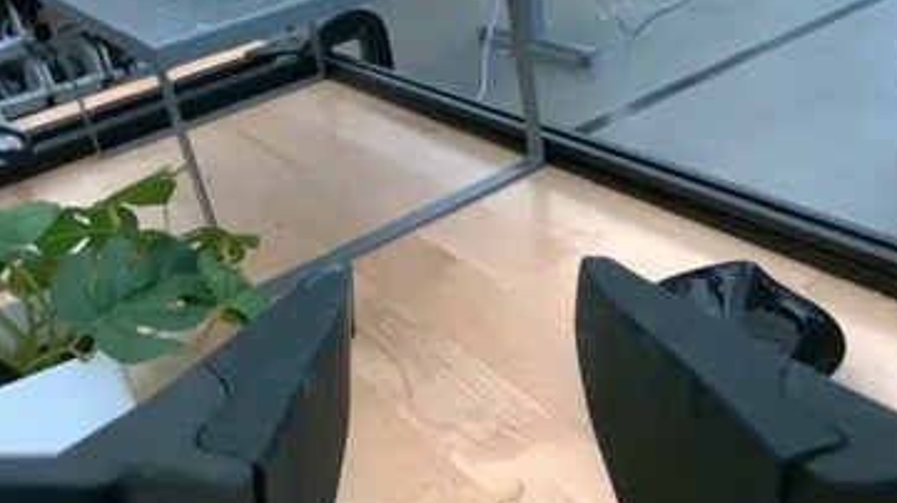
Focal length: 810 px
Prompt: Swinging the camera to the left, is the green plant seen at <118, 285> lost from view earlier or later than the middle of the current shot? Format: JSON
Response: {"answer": "later"}

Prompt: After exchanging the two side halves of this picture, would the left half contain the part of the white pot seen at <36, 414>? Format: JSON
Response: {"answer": "no"}

